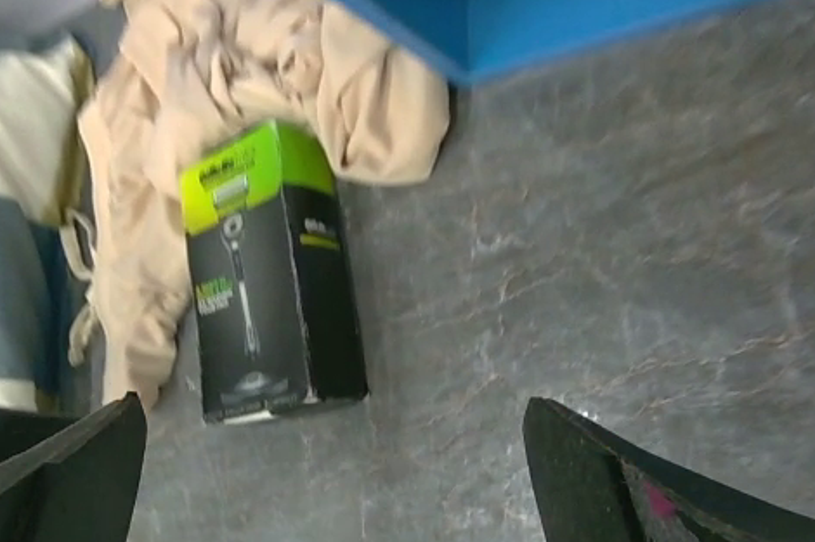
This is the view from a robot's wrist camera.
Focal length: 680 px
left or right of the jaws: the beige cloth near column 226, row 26 left
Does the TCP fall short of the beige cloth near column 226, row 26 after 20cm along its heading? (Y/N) Y.
